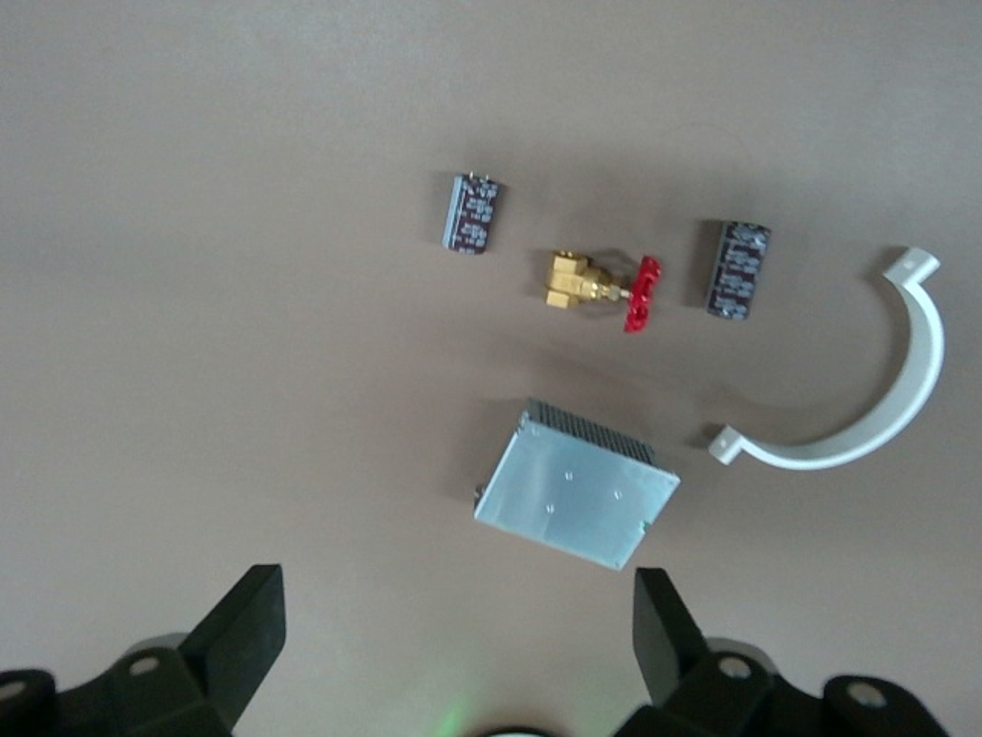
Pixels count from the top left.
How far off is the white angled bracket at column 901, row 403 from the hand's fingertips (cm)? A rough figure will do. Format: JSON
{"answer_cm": 42}
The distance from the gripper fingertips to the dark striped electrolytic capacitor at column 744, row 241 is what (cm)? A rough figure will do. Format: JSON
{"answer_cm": 32}
